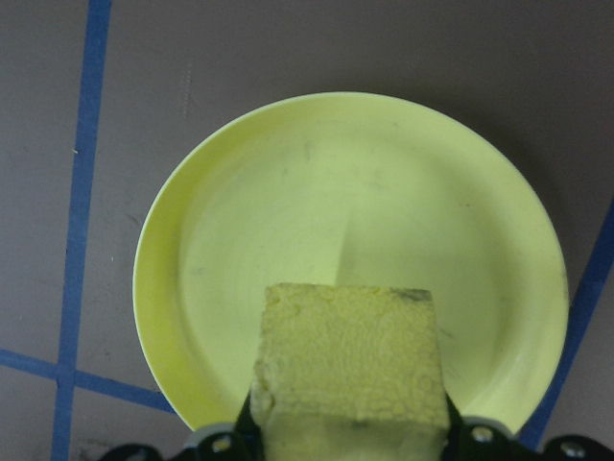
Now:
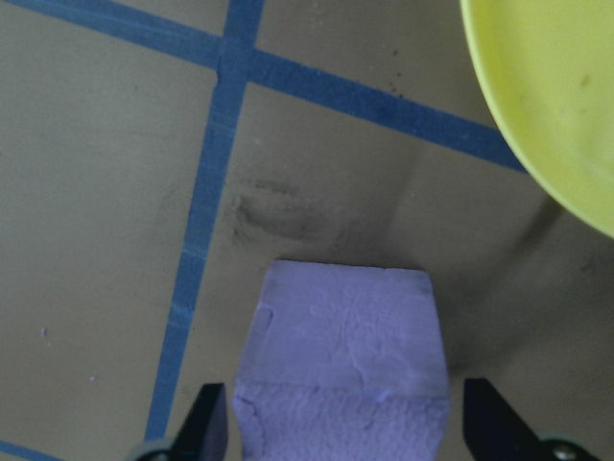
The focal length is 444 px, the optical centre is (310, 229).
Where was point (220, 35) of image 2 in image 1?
[56, 363]
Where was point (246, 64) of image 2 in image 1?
[72, 377]
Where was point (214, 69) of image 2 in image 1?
[55, 380]
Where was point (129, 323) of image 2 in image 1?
out of view
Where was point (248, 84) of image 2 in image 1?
[75, 387]
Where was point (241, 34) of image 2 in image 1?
[67, 363]
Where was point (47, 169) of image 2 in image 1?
out of view
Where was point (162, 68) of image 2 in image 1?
[27, 380]
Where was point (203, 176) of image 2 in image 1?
[56, 437]
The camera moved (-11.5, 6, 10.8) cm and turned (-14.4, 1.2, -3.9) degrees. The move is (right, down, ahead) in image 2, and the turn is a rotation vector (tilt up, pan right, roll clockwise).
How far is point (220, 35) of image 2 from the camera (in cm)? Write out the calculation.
Same point in image 1: (56, 363)
Lens distortion: small
Corrected for the turn = (56, 363) rotated by (14.4, -1.2, 3.9) degrees = (49, 231)
Parallax in y = 231 - 35 = 196 px
Pixels from centre = 231 - 229 = 2 px
Depth = (focal length * move down - pixels from centre * move ahead) / parallax = (444 * 6 - 2 * 10.8) / 196 = (2664 - 21.6) / 196 = 2642.4 / 196 = 13.5 cm
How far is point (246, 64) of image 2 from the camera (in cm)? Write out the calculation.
Same point in image 1: (72, 377)
Lens distortion: small
Corrected for the turn = (72, 377) rotated by (14.4, -1.2, 3.9) degrees = (65, 245)
Parallax in x = 65 - 246 = -181 px
Pixels from centre = 65 - 310 = -245 px
Depth = (focal length * move right - pixels from centre * move ahead) / parallax = (444 * (-11.5) - (-245) * 10.8) / (-181) = (-5106 - (-2646)) / (-181) = -2460 / (-181) = 13.6 cm
